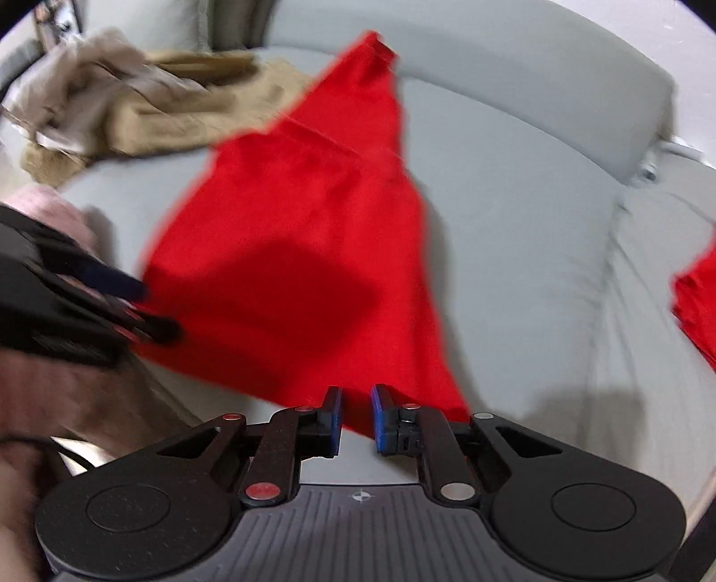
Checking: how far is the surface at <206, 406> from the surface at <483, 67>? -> 25.1 in
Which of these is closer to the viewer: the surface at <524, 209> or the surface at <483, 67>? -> the surface at <524, 209>
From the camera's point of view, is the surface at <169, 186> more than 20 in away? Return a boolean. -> false
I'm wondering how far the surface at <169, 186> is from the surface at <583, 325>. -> 16.7 in
